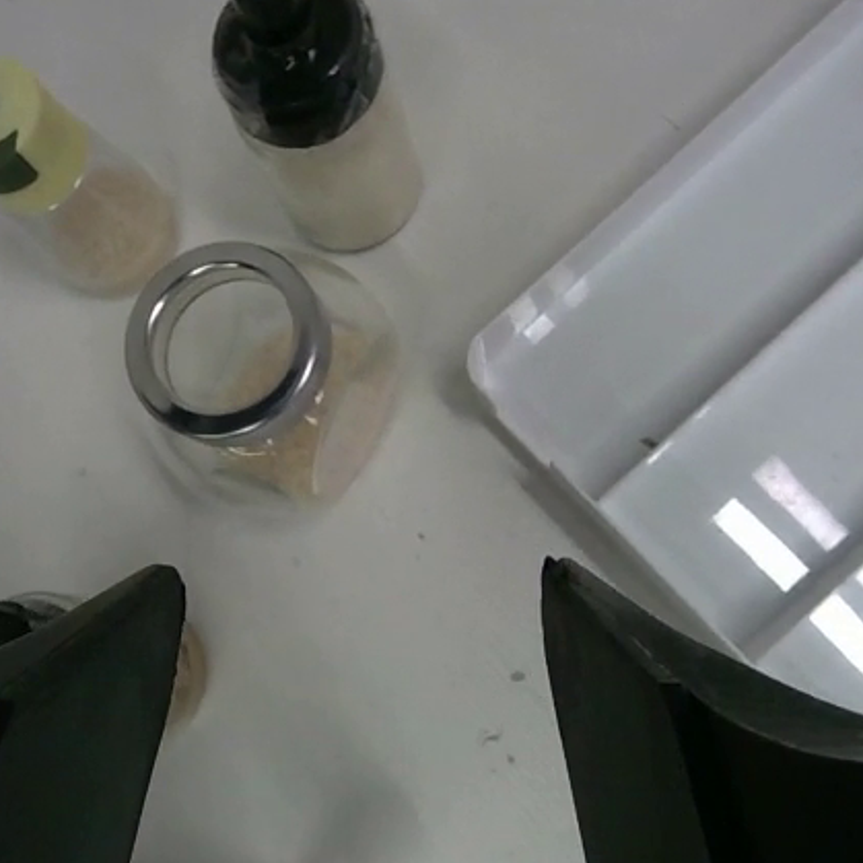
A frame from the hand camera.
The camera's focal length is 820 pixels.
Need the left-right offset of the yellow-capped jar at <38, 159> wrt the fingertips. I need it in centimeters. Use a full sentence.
Laterally, the yellow-capped jar at <38, 159> lies away from the gripper tips by 12.4 cm left.
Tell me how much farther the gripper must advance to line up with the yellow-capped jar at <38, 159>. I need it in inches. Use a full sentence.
The gripper's remaining advance to be level with the yellow-capped jar at <38, 159> is 7.9 in.
